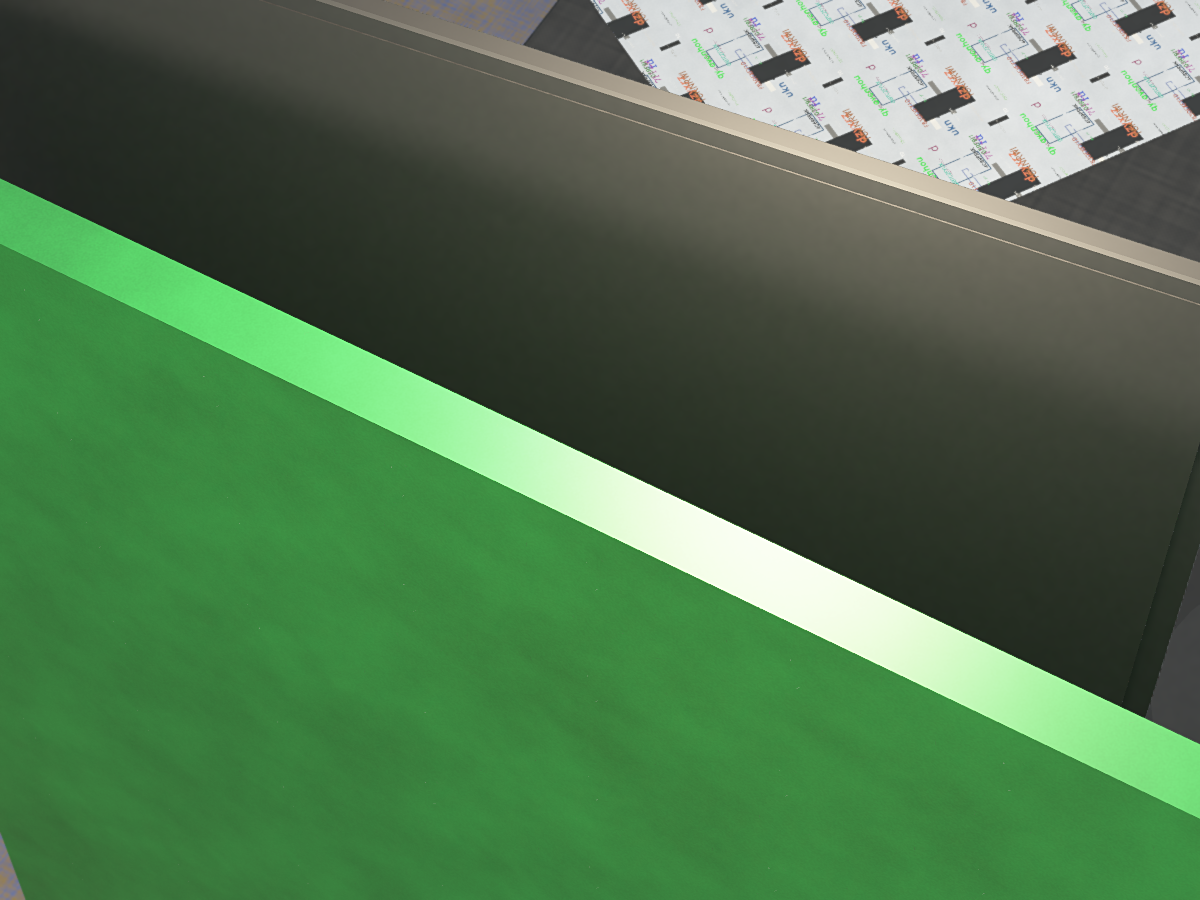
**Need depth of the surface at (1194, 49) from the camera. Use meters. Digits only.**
1.42

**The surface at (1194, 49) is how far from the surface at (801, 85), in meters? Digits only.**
0.19

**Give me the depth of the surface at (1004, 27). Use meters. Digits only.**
1.43

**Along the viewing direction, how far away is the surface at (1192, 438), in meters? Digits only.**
0.89

